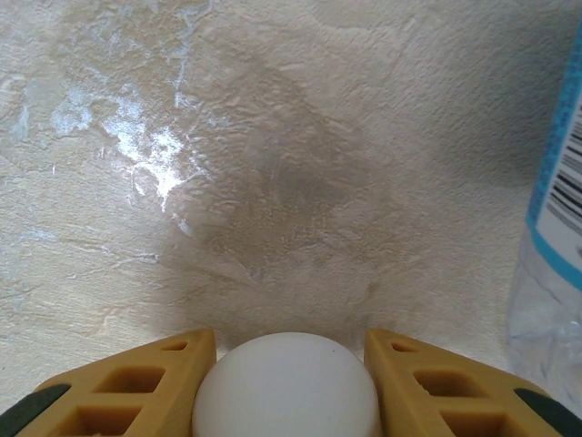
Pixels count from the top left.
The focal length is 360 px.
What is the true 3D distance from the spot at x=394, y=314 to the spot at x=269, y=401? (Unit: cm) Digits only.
3.9
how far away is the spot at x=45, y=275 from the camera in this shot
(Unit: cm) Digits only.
9.2
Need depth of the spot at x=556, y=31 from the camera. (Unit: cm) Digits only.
6.6
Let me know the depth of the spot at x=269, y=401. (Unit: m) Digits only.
0.071
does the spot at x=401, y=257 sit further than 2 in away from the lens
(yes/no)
Yes.
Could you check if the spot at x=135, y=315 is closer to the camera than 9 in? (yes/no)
Yes.
